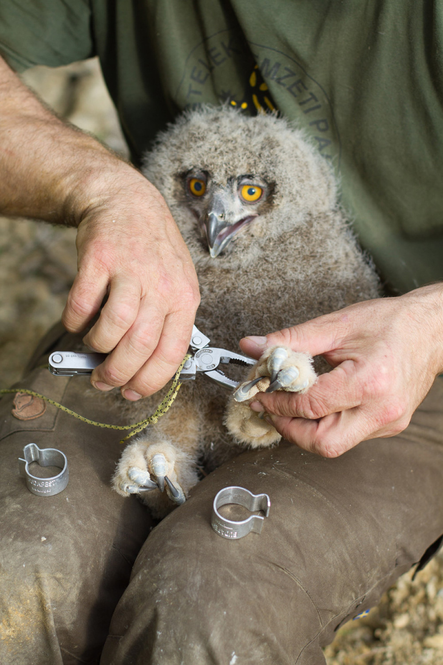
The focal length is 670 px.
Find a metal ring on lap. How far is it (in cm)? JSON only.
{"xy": [241, 500], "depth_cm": 46.5}
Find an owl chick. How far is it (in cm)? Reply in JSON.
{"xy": [242, 283], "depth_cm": 55.6}
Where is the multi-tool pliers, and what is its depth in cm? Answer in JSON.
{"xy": [188, 372], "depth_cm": 47.9}
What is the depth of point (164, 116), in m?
0.696
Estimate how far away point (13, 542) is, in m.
0.450
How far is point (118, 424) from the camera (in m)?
0.564
